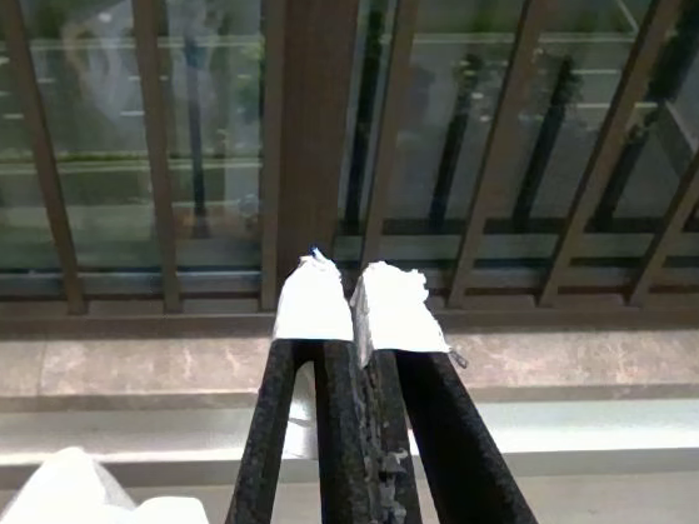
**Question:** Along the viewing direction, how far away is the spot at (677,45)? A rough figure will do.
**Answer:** 89 cm

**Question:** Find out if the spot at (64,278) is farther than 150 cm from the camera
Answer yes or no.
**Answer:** no

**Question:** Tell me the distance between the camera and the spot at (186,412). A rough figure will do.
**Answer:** 116 cm

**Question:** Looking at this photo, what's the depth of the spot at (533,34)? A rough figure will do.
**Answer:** 84 cm

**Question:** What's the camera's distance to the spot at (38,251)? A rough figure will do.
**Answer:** 105 cm

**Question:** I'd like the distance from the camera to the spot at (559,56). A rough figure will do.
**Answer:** 89 cm

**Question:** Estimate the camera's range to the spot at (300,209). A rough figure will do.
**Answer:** 100 cm

